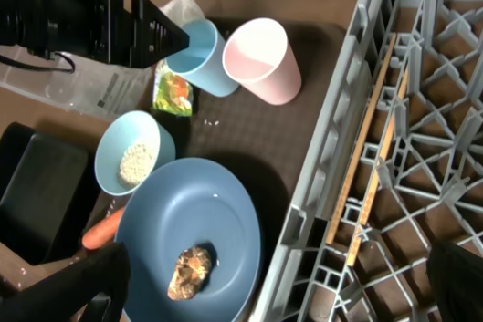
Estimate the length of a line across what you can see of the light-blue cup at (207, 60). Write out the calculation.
True size: about 6.8 cm
Opposite edges: (195, 85), (221, 36)
Size in the image = sqrt((221 - 195)^2 + (85 - 36)^2) = 55 px
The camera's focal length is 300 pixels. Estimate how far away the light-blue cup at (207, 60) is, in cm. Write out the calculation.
Depth = focal length * true size / size in the image = 300 * 6.8 / 55 = 37.1 cm
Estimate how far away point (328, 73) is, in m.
0.368
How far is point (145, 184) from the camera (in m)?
0.371
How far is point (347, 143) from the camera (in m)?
0.305
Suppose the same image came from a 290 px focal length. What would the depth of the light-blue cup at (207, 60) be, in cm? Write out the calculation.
Depth = focal length * true size / size in the image = 290 * 6.8 / 55 = 35.9 cm
